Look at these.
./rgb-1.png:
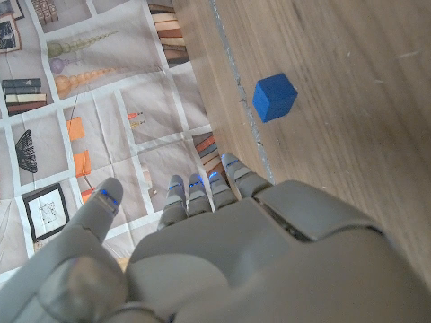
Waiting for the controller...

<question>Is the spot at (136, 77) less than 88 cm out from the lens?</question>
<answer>yes</answer>
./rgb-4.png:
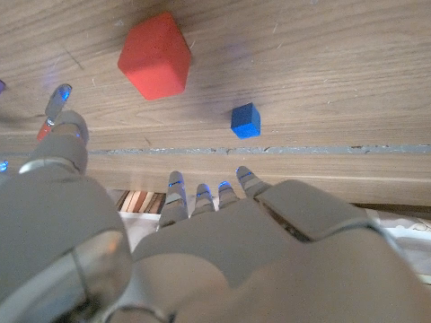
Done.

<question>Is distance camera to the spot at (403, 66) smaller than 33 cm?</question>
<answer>yes</answer>
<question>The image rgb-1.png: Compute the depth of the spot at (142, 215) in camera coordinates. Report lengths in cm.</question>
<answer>The depth is 45.4 cm.</answer>
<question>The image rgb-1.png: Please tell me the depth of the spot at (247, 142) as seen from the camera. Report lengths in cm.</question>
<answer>About 31.4 cm from the camera.</answer>
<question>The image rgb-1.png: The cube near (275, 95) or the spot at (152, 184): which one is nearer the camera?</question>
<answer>Looks like the cube near (275, 95).</answer>
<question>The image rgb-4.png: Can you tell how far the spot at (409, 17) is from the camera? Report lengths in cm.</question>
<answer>About 15.0 cm.</answer>
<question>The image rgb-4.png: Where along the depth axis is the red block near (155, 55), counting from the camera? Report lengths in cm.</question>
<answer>Estimated at 13.4 cm.</answer>
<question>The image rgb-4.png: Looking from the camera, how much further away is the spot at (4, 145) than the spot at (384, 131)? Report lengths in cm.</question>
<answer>I'd say 16.7 cm.</answer>
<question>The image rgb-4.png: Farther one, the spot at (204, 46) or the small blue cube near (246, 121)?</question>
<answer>It would be the small blue cube near (246, 121).</answer>
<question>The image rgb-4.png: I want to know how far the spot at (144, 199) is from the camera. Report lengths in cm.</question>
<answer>The camera is 61.6 cm from the spot at (144, 199).</answer>
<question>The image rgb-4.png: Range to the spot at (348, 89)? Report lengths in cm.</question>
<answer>Its depth is about 20.4 cm.</answer>
